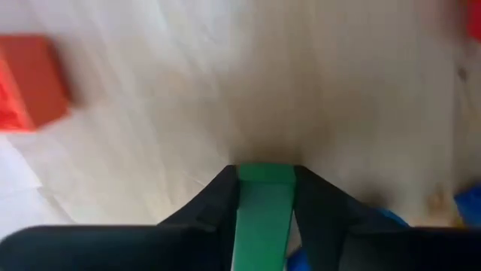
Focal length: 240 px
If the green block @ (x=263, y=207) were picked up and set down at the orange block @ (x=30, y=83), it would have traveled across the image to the left.
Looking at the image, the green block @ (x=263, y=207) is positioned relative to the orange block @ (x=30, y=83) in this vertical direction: down.
